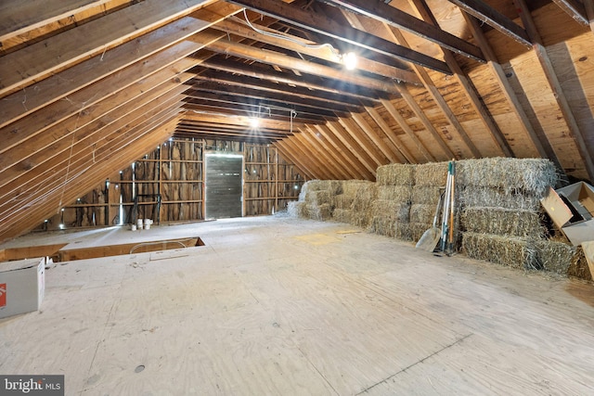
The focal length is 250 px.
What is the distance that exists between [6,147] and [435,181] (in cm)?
552

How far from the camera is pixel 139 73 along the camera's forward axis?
2.30m

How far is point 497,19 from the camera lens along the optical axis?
7.38 feet

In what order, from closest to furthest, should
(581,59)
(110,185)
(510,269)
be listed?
(581,59), (510,269), (110,185)

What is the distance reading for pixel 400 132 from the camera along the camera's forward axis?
5156 mm

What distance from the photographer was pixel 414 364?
151cm

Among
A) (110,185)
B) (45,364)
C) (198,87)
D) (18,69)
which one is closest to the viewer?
(18,69)

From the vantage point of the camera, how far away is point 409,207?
516 centimetres

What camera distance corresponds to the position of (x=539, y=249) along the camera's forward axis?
124 inches

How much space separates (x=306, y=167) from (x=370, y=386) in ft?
26.4

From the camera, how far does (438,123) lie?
4.41m

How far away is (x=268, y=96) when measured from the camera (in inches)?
183

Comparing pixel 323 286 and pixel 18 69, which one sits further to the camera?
pixel 323 286

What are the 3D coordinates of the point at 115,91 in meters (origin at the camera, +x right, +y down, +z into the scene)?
(-1.63, -0.96, 2.21)

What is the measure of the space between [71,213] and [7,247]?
197 centimetres

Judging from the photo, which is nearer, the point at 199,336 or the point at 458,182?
the point at 199,336

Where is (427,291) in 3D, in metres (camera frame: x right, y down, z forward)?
(1.35, 0.97, 2.54)

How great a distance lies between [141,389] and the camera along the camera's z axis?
1326 millimetres

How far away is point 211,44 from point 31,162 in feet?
6.96

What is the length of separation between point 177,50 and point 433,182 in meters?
4.57

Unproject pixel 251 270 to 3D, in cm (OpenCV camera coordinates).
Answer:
(-58, 93, 317)

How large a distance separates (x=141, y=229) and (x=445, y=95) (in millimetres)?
7214

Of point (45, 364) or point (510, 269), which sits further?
point (510, 269)
